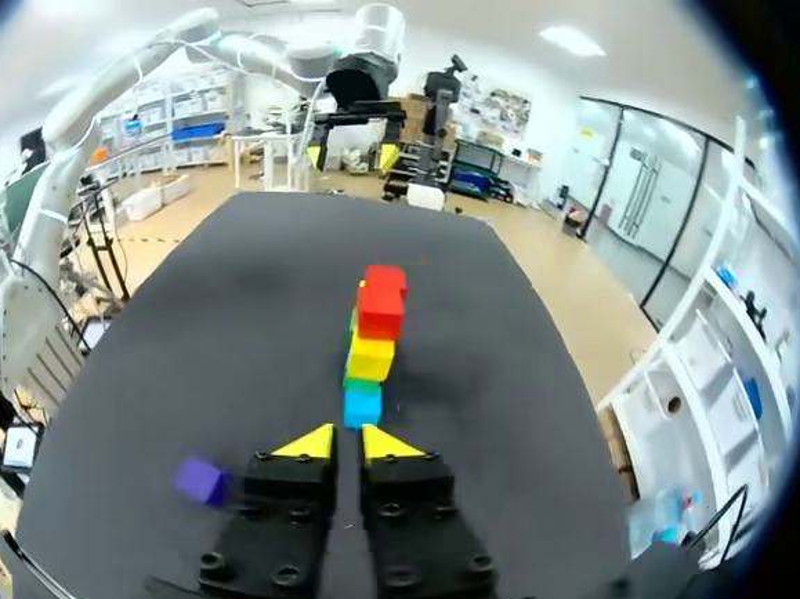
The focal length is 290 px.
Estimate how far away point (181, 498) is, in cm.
17.9
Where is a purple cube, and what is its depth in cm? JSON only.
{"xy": [201, 479], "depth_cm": 17.2}
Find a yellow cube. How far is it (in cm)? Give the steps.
Location: (369, 359)
Opposite edges: (350, 352), (392, 359)
Size in the image = sqrt((392 - 350)^2 + (359 - 352)^2) = 43 px
Real size: about 3.2 cm
Distance = focal length * real size / size in the image = 290 * 3.2 / 43 = 21.6 cm
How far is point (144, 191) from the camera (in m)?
2.21
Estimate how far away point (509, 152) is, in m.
3.57
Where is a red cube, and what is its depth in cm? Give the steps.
Location: (379, 304)
Opposite edges: (378, 338), (382, 286)
Size in the image = sqrt((382 - 378)^2 + (338 - 286)^2) = 52 px
Real size: about 3.9 cm
Distance = focal length * real size / size in the image = 290 * 3.9 / 52 = 21.8 cm
